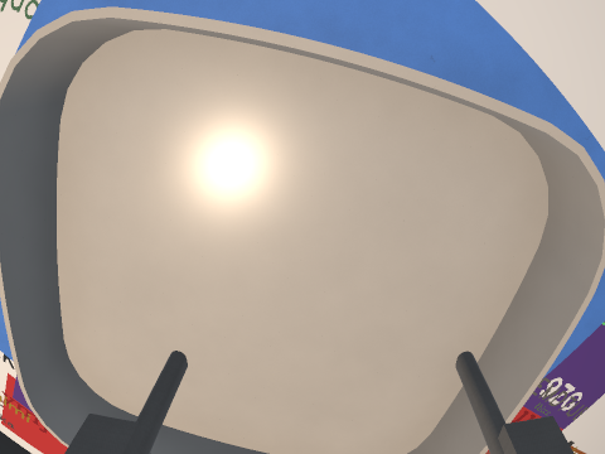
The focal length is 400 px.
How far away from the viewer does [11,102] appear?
147mm

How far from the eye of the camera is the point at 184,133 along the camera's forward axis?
19.7 cm

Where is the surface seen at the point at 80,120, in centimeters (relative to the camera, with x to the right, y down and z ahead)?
(-12.5, -6.0, 19.7)

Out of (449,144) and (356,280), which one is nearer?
(449,144)

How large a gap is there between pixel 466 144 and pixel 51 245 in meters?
0.25

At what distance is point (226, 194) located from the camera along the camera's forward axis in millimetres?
208

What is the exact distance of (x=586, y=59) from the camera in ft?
0.56

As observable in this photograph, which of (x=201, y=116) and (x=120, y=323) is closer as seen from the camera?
(x=201, y=116)

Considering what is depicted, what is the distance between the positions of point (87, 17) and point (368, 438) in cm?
31.2

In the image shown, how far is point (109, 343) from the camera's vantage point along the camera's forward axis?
0.834 ft

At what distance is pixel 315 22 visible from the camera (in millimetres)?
176

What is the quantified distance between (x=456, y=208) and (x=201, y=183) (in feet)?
0.45

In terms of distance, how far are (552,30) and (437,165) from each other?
0.10 m

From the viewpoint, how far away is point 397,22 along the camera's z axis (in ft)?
0.57

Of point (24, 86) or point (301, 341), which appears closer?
point (24, 86)

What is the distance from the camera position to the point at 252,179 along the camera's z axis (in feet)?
0.67

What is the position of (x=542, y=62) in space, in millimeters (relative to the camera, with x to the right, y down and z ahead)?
(127, -87, 174)

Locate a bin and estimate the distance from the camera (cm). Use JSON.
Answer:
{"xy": [277, 237], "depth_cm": 21.5}
